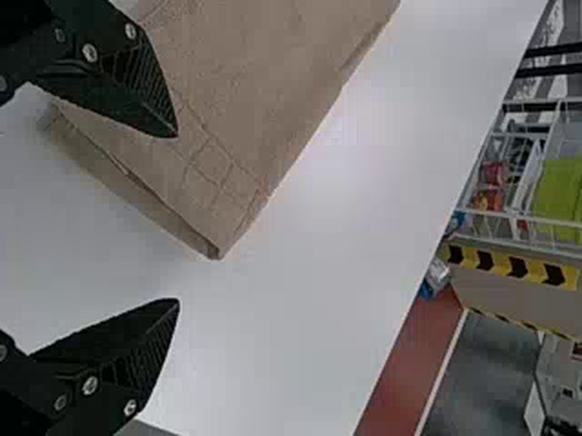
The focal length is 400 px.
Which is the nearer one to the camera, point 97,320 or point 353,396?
point 97,320

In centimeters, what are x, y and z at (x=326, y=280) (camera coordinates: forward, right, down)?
(45.9, 4.2, 7.3)

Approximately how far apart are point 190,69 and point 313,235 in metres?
0.214

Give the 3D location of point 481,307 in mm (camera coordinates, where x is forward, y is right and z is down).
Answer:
(2801, 1407, 667)

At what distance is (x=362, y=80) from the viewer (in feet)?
1.515

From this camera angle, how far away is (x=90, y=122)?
0.248 meters

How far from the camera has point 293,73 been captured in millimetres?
357

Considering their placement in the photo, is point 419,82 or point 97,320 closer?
point 97,320

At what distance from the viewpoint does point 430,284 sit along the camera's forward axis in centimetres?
226.8

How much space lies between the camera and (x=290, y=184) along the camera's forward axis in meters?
0.401

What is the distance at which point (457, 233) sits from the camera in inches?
80.97

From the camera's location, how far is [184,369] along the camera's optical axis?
339mm

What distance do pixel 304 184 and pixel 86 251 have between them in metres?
0.213

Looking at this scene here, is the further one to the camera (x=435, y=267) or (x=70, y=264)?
(x=435, y=267)

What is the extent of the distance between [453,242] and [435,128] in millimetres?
2044

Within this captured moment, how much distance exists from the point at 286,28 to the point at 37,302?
0.923ft

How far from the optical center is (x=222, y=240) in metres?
0.321

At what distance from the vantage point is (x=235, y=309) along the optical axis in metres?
0.370

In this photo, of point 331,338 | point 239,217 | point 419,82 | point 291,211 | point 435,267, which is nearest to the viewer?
point 239,217

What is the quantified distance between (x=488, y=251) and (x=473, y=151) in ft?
6.020

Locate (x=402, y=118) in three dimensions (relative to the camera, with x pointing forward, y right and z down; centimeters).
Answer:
(53.0, 15.4, -13.6)

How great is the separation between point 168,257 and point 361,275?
0.267m

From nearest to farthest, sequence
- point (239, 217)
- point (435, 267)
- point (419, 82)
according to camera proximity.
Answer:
point (239, 217), point (419, 82), point (435, 267)
